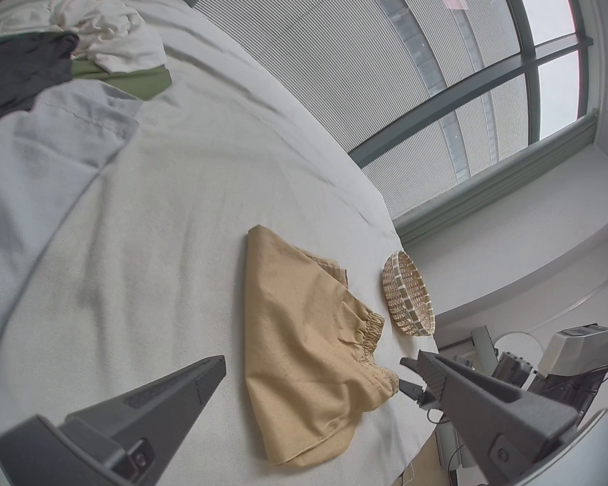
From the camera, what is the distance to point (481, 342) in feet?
4.651

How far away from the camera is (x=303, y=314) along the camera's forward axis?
0.745 feet

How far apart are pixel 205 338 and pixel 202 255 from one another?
8.5cm

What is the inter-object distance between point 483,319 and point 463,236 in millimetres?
1055

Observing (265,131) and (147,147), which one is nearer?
(147,147)

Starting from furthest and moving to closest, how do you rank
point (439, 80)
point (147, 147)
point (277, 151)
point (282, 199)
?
point (439, 80) > point (277, 151) > point (282, 199) > point (147, 147)

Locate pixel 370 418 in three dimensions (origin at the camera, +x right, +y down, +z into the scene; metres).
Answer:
(0.105, 0.285, 0.256)

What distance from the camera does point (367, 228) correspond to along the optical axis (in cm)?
71.6

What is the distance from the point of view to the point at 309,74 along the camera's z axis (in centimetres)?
93.8

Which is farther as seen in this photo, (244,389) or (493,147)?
(493,147)

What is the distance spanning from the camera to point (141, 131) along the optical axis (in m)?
0.199

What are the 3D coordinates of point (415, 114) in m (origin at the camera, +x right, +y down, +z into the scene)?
(0.720, -0.862, 1.121)

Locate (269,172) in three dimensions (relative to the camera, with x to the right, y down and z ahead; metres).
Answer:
(-0.066, -0.133, 0.378)

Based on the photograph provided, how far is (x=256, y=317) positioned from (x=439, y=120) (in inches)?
62.01

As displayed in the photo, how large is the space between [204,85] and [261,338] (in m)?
0.463

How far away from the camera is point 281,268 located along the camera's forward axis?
239 mm

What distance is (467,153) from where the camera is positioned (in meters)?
1.262

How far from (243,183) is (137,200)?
0.534ft

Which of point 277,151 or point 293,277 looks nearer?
point 293,277

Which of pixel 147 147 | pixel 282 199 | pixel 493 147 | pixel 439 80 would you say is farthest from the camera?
pixel 493 147

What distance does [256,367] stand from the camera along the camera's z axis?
171mm

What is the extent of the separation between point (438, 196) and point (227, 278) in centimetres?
186.4

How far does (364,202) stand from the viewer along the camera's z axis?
877mm
